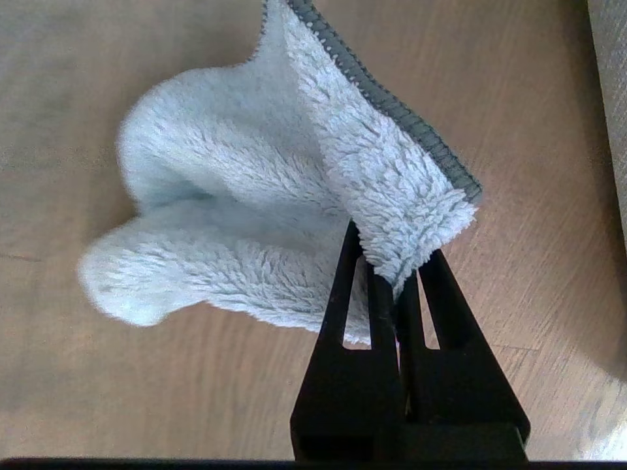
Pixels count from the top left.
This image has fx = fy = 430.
Q: Along the viewing direction, how far away is the point at (417, 38)? (in millimeters)
A: 250 mm from the camera.
Q: what depth is the point at (554, 126) at
(in millimeters)
A: Looks like 301 mm.
Q: Estimate the distance between the camera and the point at (466, 58). (in millimeters)
A: That's 264 mm.
Q: How far away does the point at (424, 107) sit from the point where this was shot? (in millimeters)
A: It's 262 mm away.
Q: Which is closer: the point at (539, 228), the point at (432, 105)?
A: The point at (432, 105), I think.
Q: Is it more than 200 mm from the camera to the point at (124, 199)?
A: yes
Q: Estimate the distance that separates the point at (424, 107) and the point at (466, 58). (in millimeters)
A: Straight line: 43 mm.
